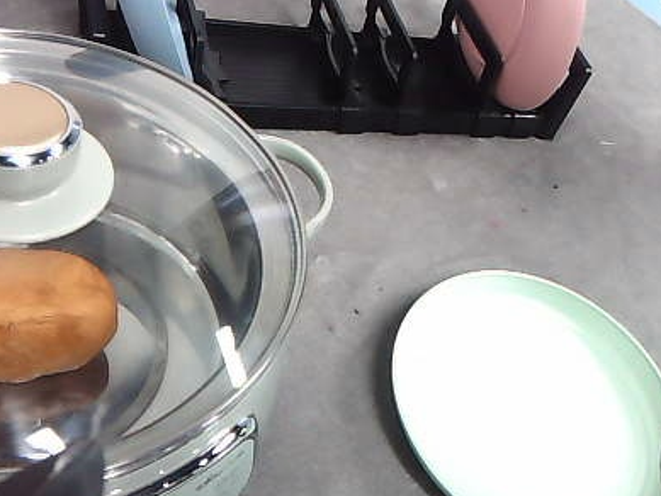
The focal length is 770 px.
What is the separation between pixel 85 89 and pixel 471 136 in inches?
14.91

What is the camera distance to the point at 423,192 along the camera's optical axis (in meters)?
0.62

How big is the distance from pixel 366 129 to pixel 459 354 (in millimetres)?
225

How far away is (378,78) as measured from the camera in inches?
26.52

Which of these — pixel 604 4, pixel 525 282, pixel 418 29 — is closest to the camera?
pixel 525 282

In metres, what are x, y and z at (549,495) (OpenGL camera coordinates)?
(0.134, -0.152, -0.461)

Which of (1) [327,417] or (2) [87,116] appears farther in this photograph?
(1) [327,417]

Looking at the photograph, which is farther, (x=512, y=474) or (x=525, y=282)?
(x=525, y=282)

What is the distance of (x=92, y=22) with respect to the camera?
0.57 m

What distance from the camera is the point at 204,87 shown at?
59.1 cm

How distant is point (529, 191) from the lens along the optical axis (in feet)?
2.15

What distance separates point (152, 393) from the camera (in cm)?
41.1

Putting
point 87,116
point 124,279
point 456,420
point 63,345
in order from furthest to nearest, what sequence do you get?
point 456,420 > point 124,279 > point 87,116 > point 63,345

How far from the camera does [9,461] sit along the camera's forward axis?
0.37 metres

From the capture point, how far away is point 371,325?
20.53 inches

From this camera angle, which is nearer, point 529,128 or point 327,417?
point 327,417

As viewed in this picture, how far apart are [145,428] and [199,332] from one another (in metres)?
0.14

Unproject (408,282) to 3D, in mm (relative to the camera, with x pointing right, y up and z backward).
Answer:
(57, -25, -555)

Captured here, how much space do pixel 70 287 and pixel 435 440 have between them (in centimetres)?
23.3

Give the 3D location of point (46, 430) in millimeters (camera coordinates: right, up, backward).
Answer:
(-135, -88, -382)

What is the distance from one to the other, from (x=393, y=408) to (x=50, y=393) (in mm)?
199

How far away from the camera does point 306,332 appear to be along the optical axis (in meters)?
0.51

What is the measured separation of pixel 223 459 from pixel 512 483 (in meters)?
0.23
